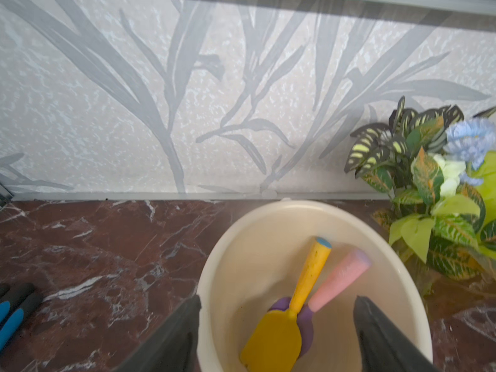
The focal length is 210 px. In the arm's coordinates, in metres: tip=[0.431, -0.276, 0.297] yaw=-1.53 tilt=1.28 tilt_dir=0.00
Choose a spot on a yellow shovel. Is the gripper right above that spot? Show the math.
Yellow shovel: at (275, 341)
Where the gripper would land: below the image
Offset right in the image ≈ 0.027 m
Offset up in the image ≈ 0.040 m
Image right, in the arm's axes = (cos(yaw), sin(yaw)) = (cos(-1.53), sin(-1.53)) = (0.041, -0.999)
Image up, in the arm's axes = (-sin(yaw), cos(yaw)) = (0.999, 0.041)
Move = offset right × image right + offset up × image up = 0.027 × (0.041, -0.999) + 0.040 × (0.999, 0.041) = (0.041, -0.025) m
Target = tip + move = (0.431, -0.276) + (0.041, -0.025) = (0.472, -0.301) m
Distance to move = √(0.041² + (-0.025)²) = 0.048 m
Lined up (within 0.02 m)? 0.048 ≥ 0.02, so no
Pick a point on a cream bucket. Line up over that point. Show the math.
Cream bucket: at (213, 262)
Where the gripper would land: below the image
Offset right in the image ≈ -0.052 m
Offset up in the image ≈ 0.074 m
Image right, in the arm's axes = (cos(yaw), sin(yaw)) = (cos(-1.53), sin(-1.53)) = (0.041, -0.999)
Image up, in the arm's axes = (-sin(yaw), cos(yaw)) = (0.999, 0.041)
Move = offset right × image right + offset up × image up = -0.052 × (0.041, -0.999) + 0.074 × (0.999, 0.041) = (0.072, 0.055) m
Target = tip + move = (0.431, -0.276) + (0.072, 0.055) = (0.503, -0.221) m
Distance to move = √(0.072² + 0.055²) = 0.091 m
Lined up before moving (within 0.02 m)? 0.091 ≥ 0.02, so no
